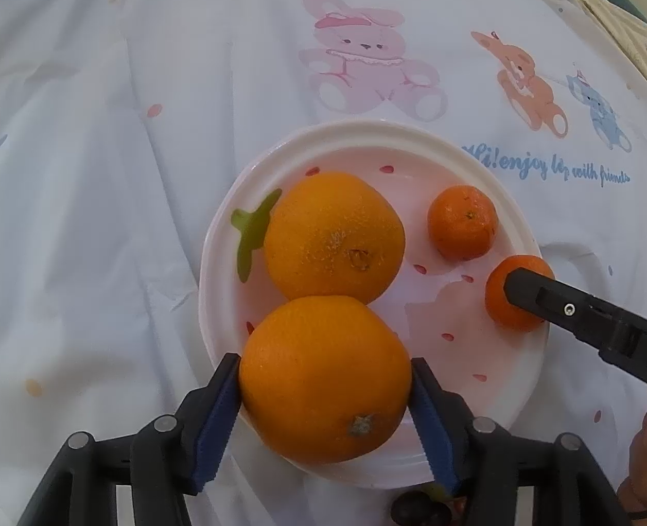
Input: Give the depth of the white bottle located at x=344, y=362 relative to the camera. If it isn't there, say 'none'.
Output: none
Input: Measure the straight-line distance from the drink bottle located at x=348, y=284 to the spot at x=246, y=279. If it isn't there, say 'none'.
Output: none
Input: What's the depth of the mandarin located at x=462, y=222 in this frame? If it isn't there, say 'none'.
Output: 0.159 meters.
Input: Point to a large orange, then give the depth in m. If it isn't there, say 'none'.
Output: x=325, y=379, 0.086 meters
Input: how far apart the spot at x=531, y=356 and the white plate located at x=373, y=129
If it isn't there, say 'none'.
Output: 0.166 meters.
Input: Along the viewing direction, how far away is the spot at x=341, y=493?
Output: 0.135 meters.
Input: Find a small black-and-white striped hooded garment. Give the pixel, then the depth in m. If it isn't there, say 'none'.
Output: none
